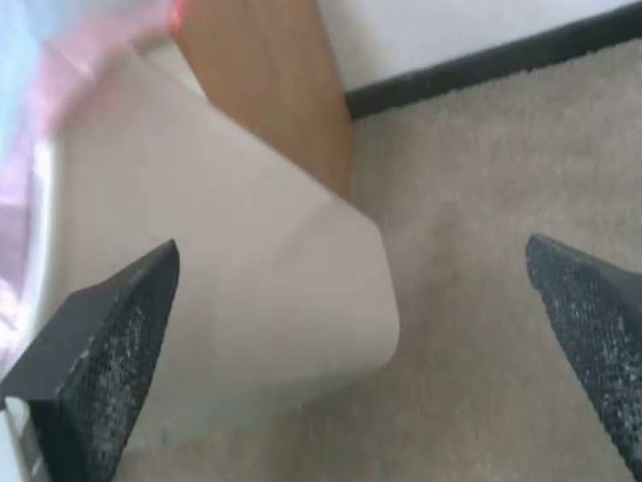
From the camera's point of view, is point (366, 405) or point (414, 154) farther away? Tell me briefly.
Probably point (414, 154).
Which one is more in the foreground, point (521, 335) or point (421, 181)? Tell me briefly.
Point (521, 335), it seems.
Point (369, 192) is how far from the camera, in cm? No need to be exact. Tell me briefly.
75 centimeters from the camera.
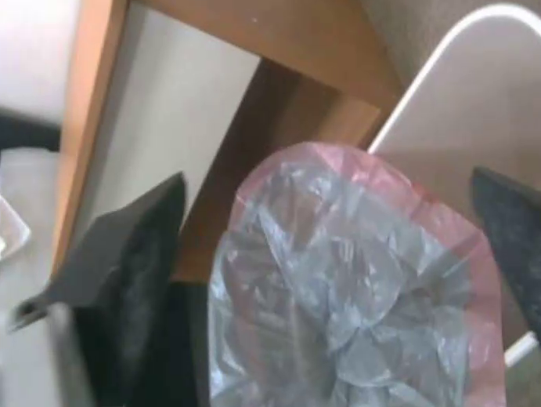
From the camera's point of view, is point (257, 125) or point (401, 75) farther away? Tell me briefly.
Probably point (257, 125).
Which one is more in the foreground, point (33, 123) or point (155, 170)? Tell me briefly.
Point (155, 170), it seems.
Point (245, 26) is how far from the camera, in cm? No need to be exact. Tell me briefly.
42 centimeters from the camera.
